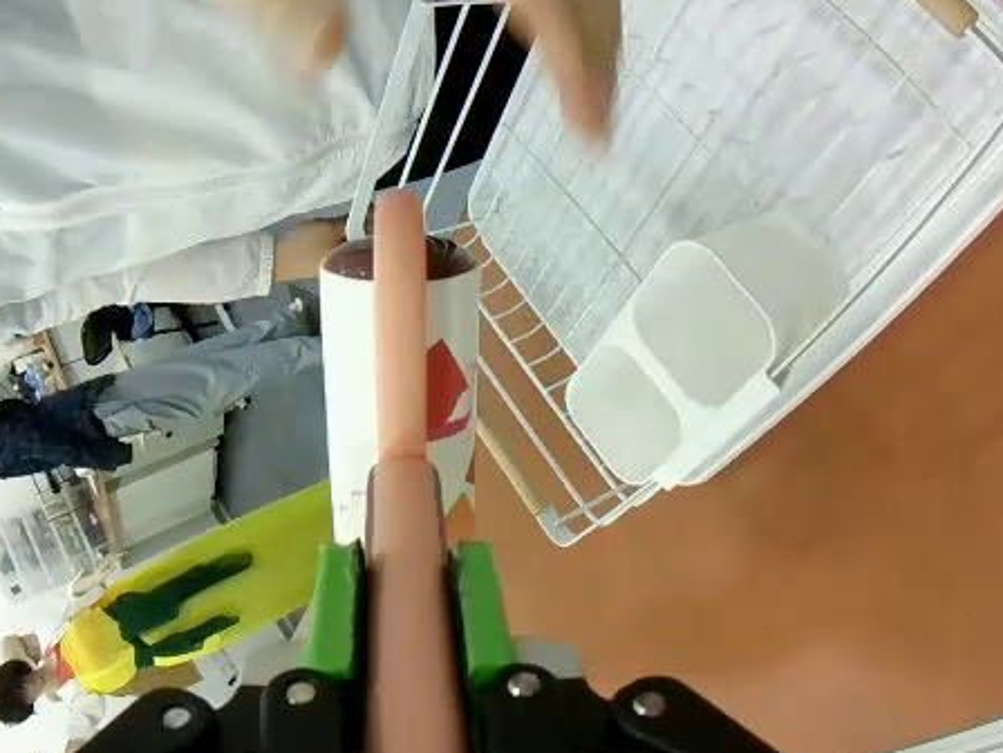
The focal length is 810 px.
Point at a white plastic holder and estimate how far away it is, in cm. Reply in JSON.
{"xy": [730, 301], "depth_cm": 37.7}
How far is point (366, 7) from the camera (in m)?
0.64
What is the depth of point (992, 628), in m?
0.42
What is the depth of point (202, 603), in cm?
283.0
